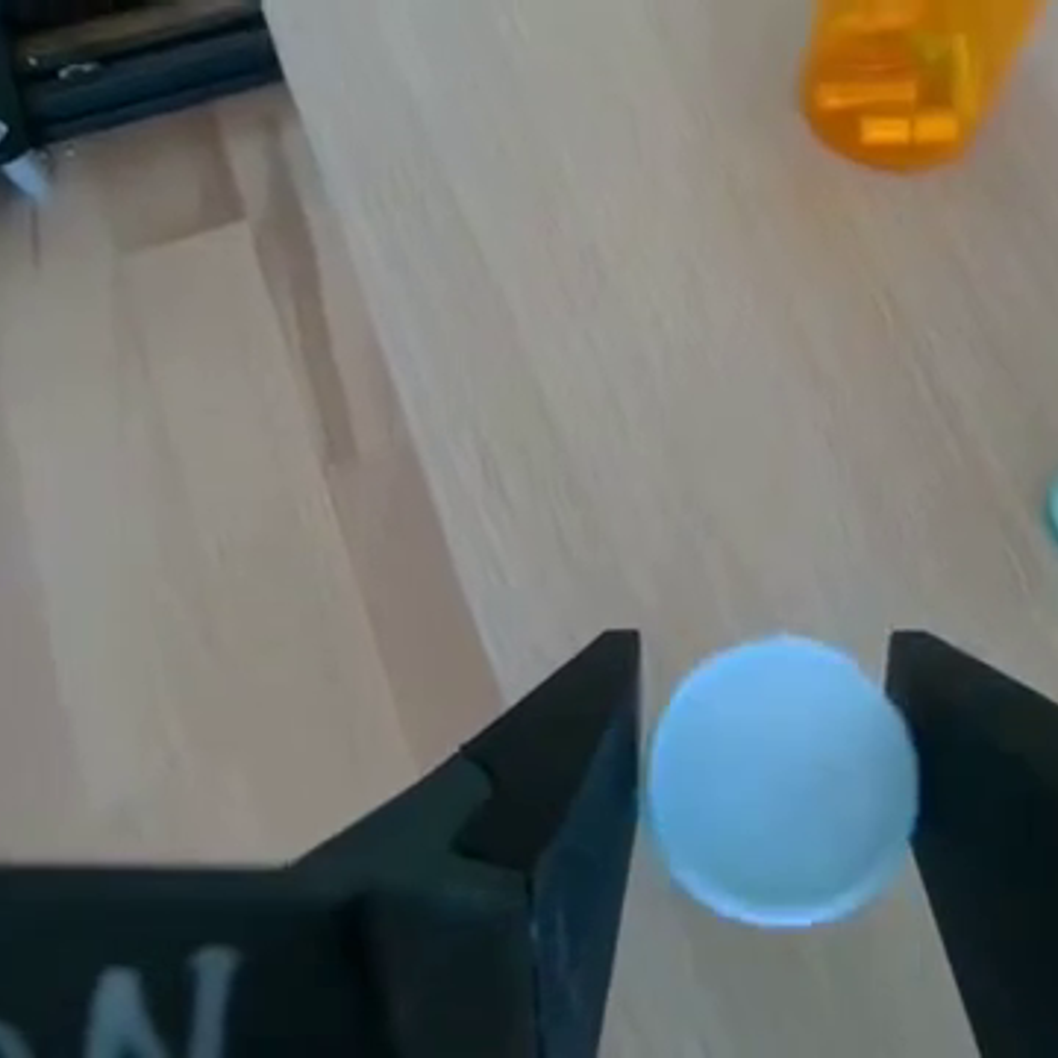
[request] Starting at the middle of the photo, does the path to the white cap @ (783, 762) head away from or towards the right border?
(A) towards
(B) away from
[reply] (A) towards
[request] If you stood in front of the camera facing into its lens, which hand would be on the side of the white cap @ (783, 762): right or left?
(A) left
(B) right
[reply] (A) left
